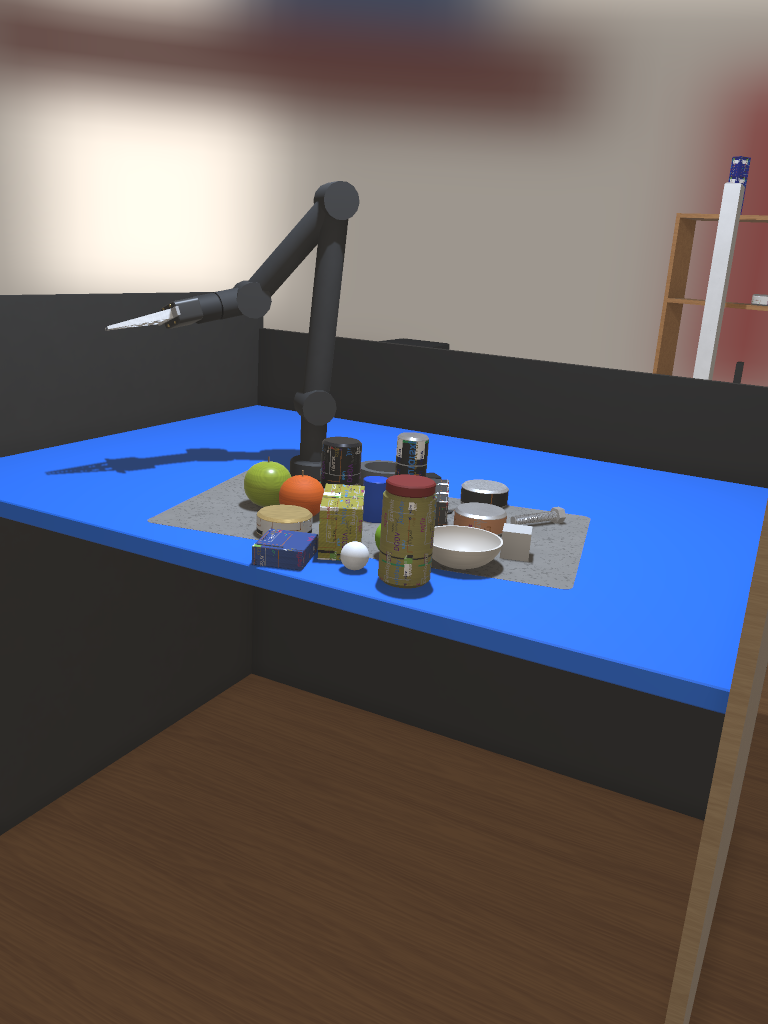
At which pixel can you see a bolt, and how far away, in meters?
[552,517], 1.478 meters

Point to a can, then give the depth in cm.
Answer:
(284, 519), 129.8 cm

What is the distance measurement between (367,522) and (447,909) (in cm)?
84.5

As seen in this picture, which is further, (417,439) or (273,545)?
(417,439)

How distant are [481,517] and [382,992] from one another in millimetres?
861

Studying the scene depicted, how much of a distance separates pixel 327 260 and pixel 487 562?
661 millimetres

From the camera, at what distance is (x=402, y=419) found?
2198 mm

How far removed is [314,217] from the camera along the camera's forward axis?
1.544m

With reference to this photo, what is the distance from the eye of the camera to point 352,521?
122.6 cm

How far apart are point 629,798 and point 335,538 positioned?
130.3cm

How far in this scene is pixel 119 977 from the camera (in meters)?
1.524

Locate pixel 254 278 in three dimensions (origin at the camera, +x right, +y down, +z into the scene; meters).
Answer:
(-0.237, -0.428, 1.601)

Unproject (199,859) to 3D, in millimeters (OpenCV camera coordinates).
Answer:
(-386, 727, 1827)

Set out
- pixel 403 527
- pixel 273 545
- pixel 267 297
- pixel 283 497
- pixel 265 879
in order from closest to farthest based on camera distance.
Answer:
pixel 403 527 < pixel 273 545 < pixel 283 497 < pixel 267 297 < pixel 265 879

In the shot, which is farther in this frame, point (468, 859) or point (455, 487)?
point (468, 859)

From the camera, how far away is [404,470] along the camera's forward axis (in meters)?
1.456

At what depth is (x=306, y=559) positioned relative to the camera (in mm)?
1214

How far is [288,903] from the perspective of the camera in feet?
5.647

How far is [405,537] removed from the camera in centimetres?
113.2
